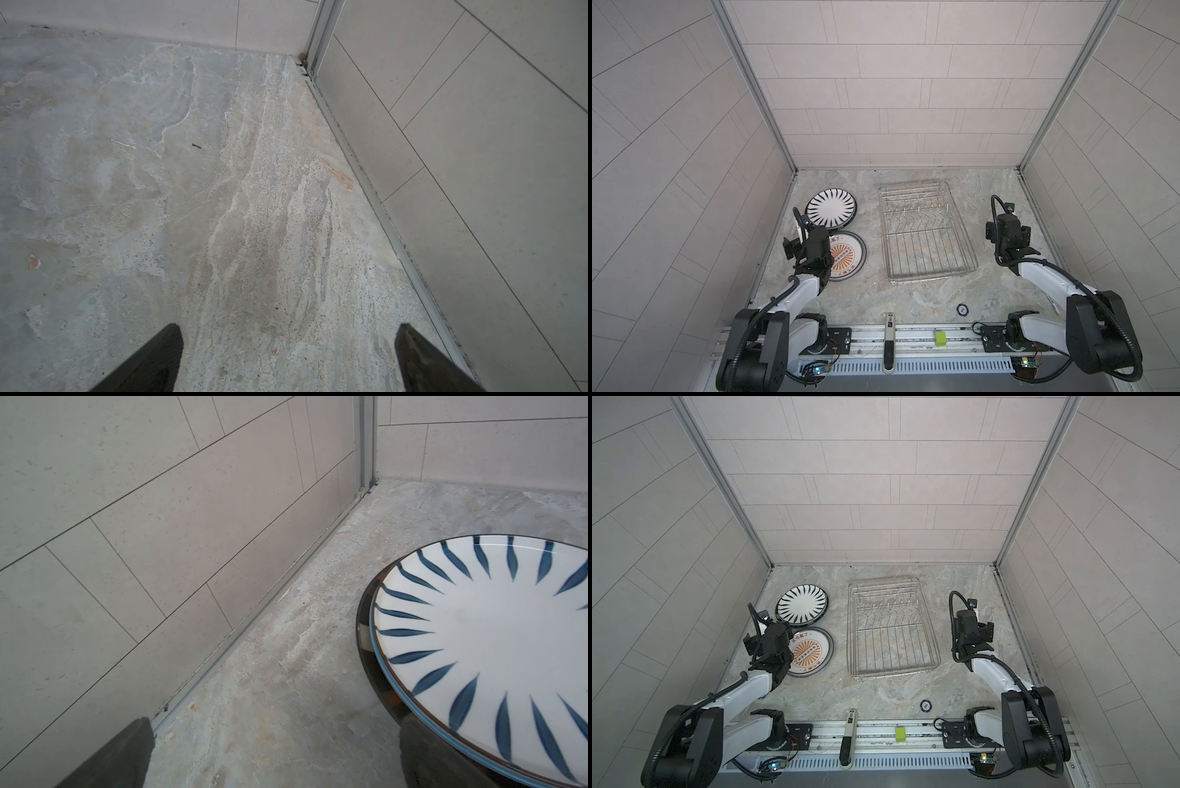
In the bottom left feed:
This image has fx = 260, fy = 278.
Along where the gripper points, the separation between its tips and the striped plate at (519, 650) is 8.2 centimetres.
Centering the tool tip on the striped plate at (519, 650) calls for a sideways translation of 17.4 centimetres right.
